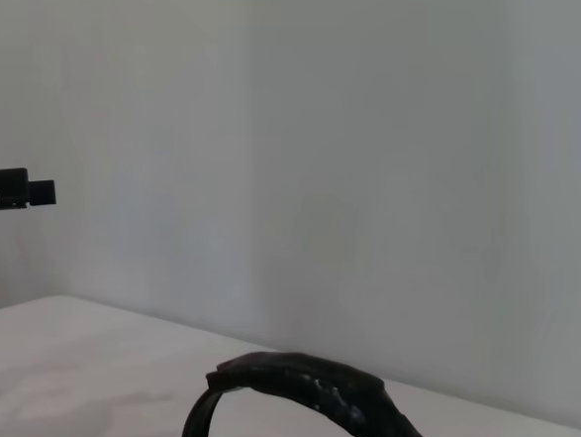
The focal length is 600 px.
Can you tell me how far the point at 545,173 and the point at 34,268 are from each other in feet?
2.363

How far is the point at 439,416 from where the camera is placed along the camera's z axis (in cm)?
47.1

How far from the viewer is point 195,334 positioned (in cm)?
66.3

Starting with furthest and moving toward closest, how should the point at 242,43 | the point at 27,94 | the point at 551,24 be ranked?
the point at 27,94, the point at 242,43, the point at 551,24

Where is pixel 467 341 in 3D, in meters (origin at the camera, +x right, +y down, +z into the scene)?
(0.148, 0.103, 0.504)

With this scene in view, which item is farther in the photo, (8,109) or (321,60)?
(8,109)

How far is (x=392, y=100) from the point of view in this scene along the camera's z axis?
507 mm

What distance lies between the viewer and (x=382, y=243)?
21.16 inches

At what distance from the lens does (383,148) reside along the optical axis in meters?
0.520

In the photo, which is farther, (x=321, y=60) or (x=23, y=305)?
(x=23, y=305)

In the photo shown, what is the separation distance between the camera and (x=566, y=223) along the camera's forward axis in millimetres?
445

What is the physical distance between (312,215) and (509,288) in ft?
0.624

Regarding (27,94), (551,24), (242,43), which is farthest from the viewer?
(27,94)

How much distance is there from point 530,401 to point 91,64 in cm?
58.7

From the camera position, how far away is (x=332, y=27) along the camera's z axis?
526mm

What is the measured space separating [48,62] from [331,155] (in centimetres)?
42.5

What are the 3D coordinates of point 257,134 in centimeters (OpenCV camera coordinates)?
(-3.3, -8.4, 59.6)

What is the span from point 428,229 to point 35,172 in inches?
22.50

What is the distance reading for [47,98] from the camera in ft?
2.563

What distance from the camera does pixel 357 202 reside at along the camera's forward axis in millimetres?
544

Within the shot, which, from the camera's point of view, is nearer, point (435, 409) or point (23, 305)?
point (435, 409)

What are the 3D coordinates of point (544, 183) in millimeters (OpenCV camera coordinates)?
(188, -26, 448)

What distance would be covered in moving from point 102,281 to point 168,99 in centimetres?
27.8
